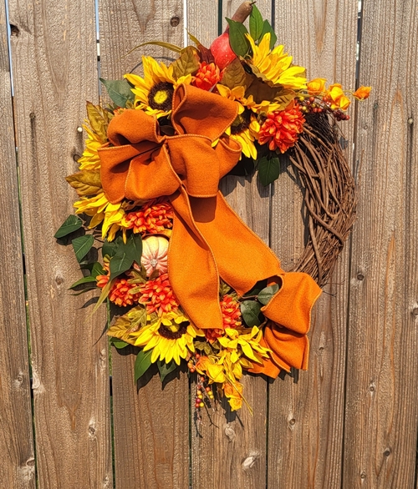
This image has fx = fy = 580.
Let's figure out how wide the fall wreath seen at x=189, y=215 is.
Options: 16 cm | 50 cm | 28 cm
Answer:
50 cm
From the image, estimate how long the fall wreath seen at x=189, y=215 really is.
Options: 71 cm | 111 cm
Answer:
71 cm
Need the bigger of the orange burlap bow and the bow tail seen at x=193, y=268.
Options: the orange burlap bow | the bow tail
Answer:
the orange burlap bow
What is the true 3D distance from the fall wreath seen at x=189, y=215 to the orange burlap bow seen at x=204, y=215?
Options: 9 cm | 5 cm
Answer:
5 cm
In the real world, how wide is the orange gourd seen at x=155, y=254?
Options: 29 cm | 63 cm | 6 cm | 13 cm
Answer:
6 cm
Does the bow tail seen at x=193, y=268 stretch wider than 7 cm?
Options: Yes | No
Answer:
Yes
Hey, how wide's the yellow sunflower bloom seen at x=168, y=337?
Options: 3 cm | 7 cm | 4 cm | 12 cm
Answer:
12 cm
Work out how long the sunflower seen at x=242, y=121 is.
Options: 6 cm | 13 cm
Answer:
13 cm
